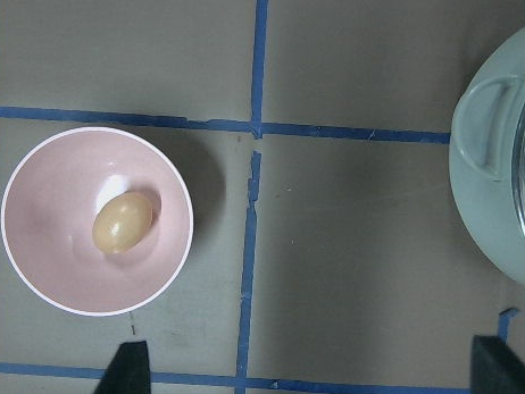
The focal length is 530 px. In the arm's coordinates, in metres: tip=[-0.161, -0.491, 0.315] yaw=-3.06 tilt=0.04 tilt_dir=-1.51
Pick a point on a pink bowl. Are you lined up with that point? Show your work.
Pink bowl: pixel (78, 168)
Spot straight below the gripper: (279, 204)
Offset right in the image ~ -0.175 m
Offset up in the image ~ 0.036 m
Image right, in the arm's axes = (cos(yaw), sin(yaw)) = (cos(-3.06), sin(-3.06)) = (-0.997, -0.082)
Image up, in the arm's axes = (-sin(yaw), cos(yaw)) = (0.082, -0.997)
Move = offset right * image right + offset up * image up = -0.175 * (-0.997, -0.082) + 0.036 * (0.082, -0.997) = (0.177, -0.022) m
New position = tip + move = (-0.161, -0.491) + (0.177, -0.022) = (0.016, -0.513) m
Length of the move = sqrt(0.177**2 + (-0.022)**2) = 0.178 m
Lined up (within 0.02 m)? 0.178 >= 0.02, so no
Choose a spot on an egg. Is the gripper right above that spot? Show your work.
Egg: pixel (122, 223)
Spot straight below the gripper: (279, 204)
Offset right in the image ~ -0.132 m
Offset up in the image ~ -0.008 m
Image right, in the arm's axes = (cos(yaw), sin(yaw)) = (cos(-3.06), sin(-3.06)) = (-0.997, -0.082)
Image up, in the arm's axes = (-sin(yaw), cos(yaw)) = (0.082, -0.997)
Move = offset right * image right + offset up * image up = -0.132 * (-0.997, -0.082) + (-0.008) * (0.082, -0.997) = (0.131, 0.019) m
New position = tip + move = (-0.161, -0.491) + (0.131, 0.019) = (-0.030, -0.472) m
Length of the move = sqrt(0.131**2 + 0.019**2) = 0.132 m
Lined up (within 0.02 m)? 0.132 >= 0.02, so no
